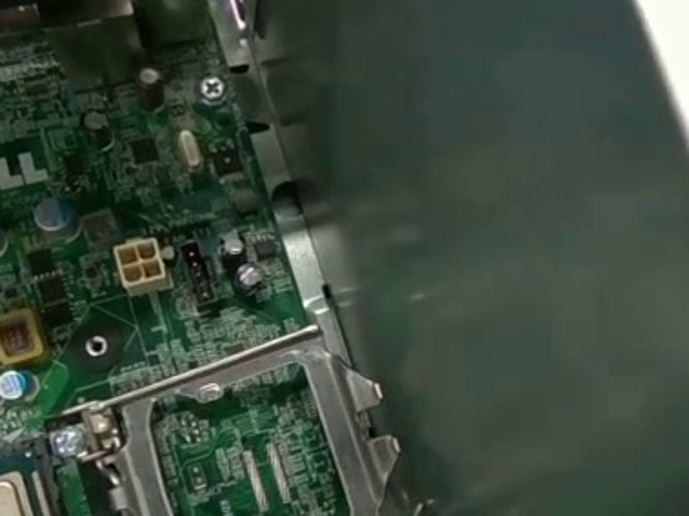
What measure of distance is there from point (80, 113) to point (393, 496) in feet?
0.394

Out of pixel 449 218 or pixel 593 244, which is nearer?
pixel 593 244

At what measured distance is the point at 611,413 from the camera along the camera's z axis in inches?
2.63

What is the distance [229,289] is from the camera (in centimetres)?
18.1

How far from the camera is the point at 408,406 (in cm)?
14.4

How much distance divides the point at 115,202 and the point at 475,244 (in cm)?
11.9

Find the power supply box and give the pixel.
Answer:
[553, 217]

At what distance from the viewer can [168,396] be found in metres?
0.172

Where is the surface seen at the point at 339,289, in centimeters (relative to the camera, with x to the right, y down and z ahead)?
(-0.1, 0.8, 17.8)

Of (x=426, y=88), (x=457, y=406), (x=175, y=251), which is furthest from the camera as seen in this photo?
(x=175, y=251)

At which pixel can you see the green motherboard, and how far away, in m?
(6, 271), 0.174 m

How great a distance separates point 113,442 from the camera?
0.167 metres

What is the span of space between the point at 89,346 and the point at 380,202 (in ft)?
0.289

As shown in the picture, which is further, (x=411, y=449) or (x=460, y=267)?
(x=411, y=449)

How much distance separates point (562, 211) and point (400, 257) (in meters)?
0.055

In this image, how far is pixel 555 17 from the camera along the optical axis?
0.060 metres

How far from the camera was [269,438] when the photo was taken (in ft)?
0.575

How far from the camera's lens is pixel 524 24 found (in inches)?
2.55

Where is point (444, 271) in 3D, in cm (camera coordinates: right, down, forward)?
(1.4, 0.2, 10.2)
